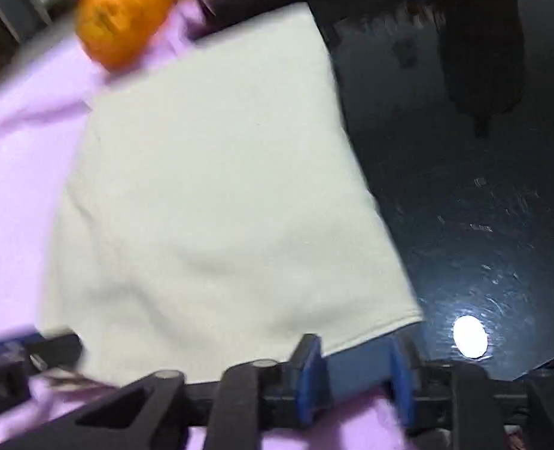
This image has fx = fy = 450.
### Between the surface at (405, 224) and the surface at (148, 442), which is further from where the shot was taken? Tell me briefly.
That's the surface at (405, 224).

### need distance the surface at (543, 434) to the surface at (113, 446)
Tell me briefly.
I'd say 7 cm.

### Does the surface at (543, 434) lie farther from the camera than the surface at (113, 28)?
no

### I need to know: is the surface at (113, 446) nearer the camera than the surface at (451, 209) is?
yes

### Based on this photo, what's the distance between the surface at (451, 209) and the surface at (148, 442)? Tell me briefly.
19 cm or so.

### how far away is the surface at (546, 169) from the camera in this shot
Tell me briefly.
Estimated at 20 cm.

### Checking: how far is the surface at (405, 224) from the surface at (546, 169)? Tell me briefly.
I'd say 8 cm.

